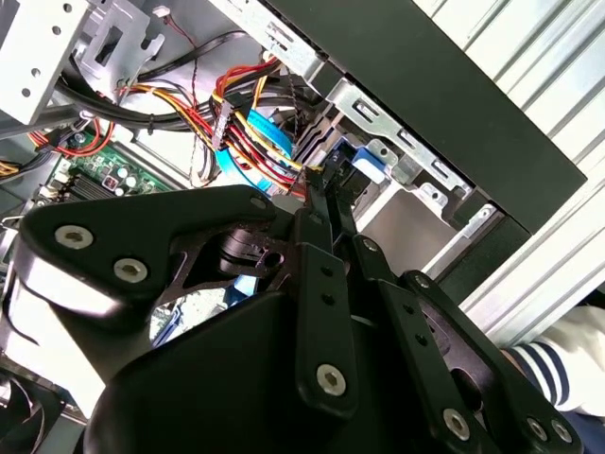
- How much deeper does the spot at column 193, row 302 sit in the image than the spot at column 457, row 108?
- ~0.214 m
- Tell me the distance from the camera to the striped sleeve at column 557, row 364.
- ~0.421 m
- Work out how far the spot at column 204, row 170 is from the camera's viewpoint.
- ~0.315 m
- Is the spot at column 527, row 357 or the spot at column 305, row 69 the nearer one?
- the spot at column 305, row 69
